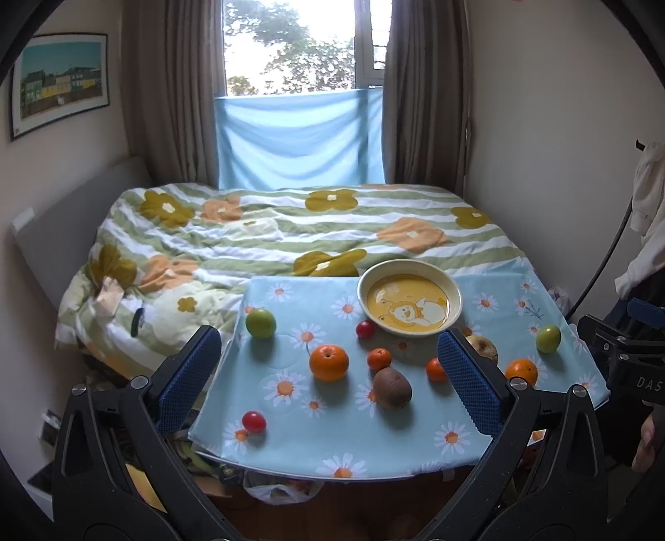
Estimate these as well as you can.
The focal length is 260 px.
- Find out if the point at <323, 428> is farther than 0.21 metres from the camera
(A) Yes
(B) No
- (A) Yes
- The point at <424, 379> nearer to the lens than the point at <294, 50>?
(A) No
(B) Yes
- (B) Yes
- How far is the point at <277, 134> from where the picture was taken?
(A) 0.9 metres
(B) 0.3 metres
(C) 0.5 metres
(D) 1.5 metres
- (D) 1.5 metres
- At what distance from the camera does the point at <304, 89> appear?
(A) 0.7 metres
(B) 1.4 metres
- (B) 1.4 metres
